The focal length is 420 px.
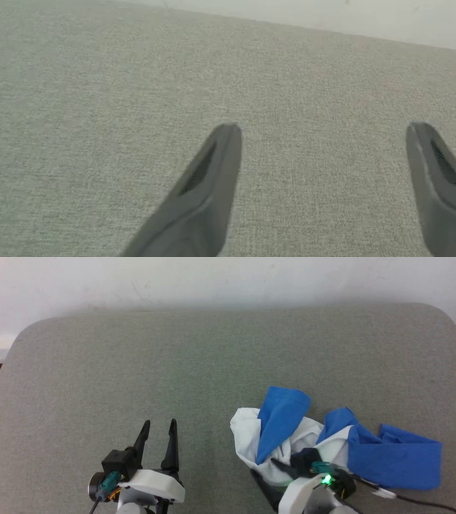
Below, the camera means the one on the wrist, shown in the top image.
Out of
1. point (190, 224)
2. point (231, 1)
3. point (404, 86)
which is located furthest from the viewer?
point (231, 1)

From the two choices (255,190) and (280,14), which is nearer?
(255,190)

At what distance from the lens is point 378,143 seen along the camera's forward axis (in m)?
0.277

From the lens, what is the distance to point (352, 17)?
599 millimetres

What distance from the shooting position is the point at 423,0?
0.566 meters

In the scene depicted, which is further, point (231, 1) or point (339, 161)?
point (231, 1)

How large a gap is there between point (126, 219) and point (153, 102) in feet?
0.314

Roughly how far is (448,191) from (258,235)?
0.155m

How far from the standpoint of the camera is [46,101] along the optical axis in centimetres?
30.1

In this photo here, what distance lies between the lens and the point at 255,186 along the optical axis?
245 mm

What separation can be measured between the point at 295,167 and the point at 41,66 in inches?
7.79

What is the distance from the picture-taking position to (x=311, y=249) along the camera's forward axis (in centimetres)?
21.7

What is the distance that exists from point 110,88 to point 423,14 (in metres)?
0.474

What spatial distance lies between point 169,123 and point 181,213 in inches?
8.08

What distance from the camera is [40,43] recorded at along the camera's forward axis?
36.3 centimetres

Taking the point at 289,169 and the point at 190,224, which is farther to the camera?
the point at 289,169

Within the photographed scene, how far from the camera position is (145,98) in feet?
1.004

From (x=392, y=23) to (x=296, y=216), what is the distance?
46.8 centimetres

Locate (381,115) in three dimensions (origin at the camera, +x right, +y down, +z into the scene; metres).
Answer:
(0.113, -0.008, 0.304)

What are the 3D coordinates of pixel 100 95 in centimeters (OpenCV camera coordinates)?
(-8.3, -2.3, 30.8)

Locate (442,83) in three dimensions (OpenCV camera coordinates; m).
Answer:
(0.191, -0.038, 0.351)

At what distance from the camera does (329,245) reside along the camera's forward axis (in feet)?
0.715

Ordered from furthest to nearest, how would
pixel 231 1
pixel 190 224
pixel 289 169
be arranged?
pixel 231 1 > pixel 289 169 > pixel 190 224
